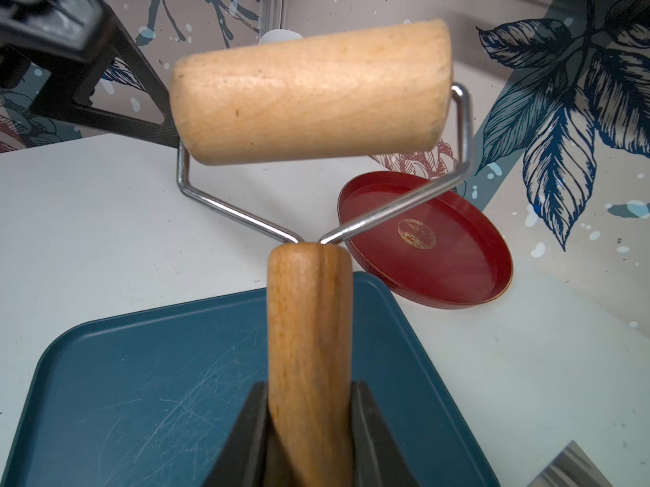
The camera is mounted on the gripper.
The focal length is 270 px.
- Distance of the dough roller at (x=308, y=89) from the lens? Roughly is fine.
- 9 centimeters
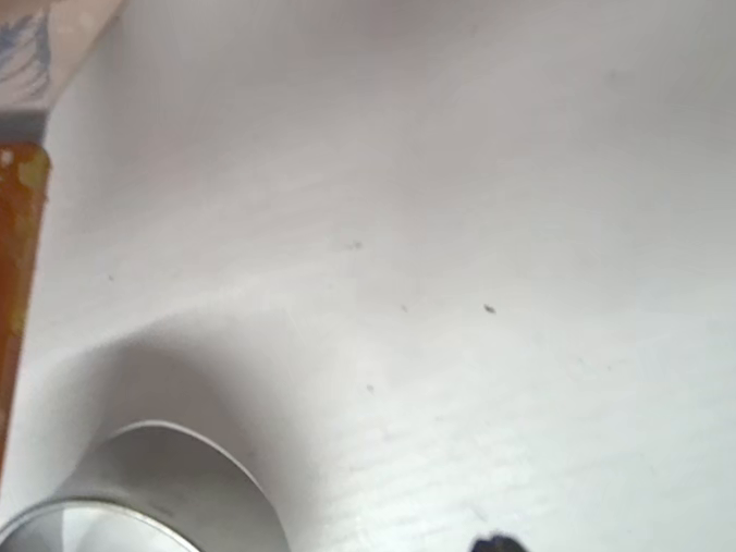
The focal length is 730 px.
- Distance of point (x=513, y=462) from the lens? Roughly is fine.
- 18 centimeters
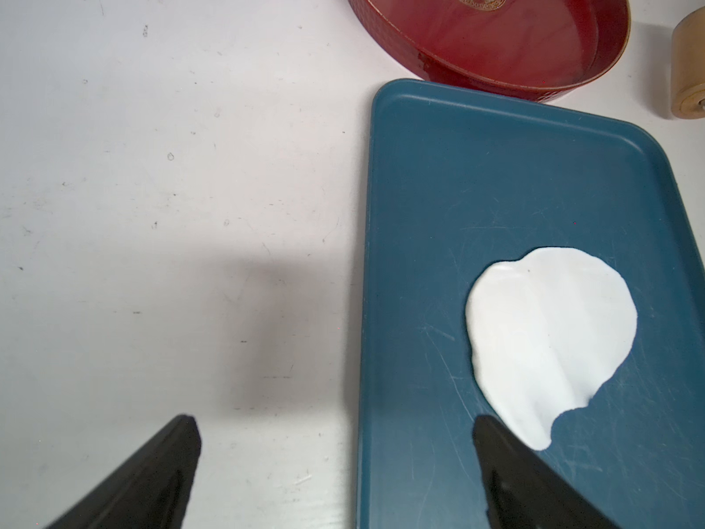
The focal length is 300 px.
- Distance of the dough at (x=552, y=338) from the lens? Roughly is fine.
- 20 centimeters
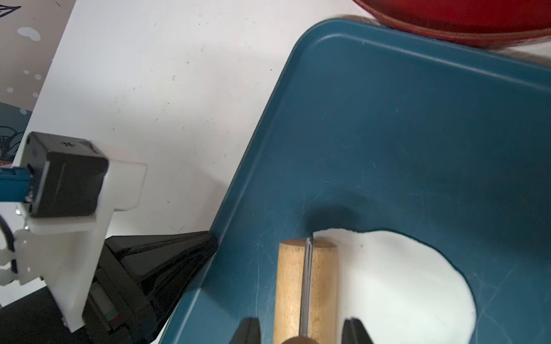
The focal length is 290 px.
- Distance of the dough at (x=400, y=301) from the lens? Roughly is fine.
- 18 centimeters
